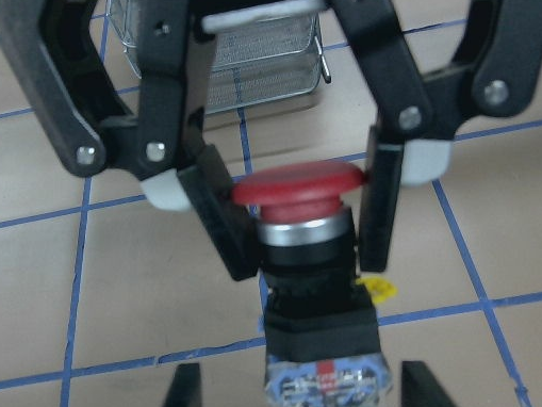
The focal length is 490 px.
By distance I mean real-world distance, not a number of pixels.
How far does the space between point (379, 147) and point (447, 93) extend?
0.072 ft

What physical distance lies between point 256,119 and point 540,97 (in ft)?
1.32

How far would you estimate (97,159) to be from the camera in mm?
142

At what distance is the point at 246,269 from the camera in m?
0.16

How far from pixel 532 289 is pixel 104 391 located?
48.5 centimetres

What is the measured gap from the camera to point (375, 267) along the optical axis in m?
0.16

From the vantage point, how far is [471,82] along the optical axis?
0.407 ft

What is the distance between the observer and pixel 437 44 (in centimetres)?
79.0

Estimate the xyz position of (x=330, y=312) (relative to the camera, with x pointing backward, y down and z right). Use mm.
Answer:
(-159, 35, 19)

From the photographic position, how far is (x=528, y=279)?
21.73 inches

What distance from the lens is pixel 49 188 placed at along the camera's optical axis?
0.73 m

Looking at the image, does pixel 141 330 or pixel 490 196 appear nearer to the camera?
pixel 141 330

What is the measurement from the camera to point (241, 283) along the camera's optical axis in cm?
59.6

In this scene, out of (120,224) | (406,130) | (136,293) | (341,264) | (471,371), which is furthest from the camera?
(120,224)

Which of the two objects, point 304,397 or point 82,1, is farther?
point 304,397

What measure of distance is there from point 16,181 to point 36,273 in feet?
0.59

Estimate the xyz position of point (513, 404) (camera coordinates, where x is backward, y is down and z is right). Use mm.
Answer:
(-483, 196, 236)

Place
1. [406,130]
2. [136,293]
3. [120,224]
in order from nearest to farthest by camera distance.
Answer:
1. [406,130]
2. [136,293]
3. [120,224]

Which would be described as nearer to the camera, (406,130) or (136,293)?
(406,130)

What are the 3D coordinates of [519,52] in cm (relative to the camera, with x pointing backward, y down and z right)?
(-11.9, -3.6, 5.9)

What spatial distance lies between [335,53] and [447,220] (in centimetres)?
35.0

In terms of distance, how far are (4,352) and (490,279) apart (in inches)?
22.67

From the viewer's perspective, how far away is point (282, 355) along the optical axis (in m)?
0.17
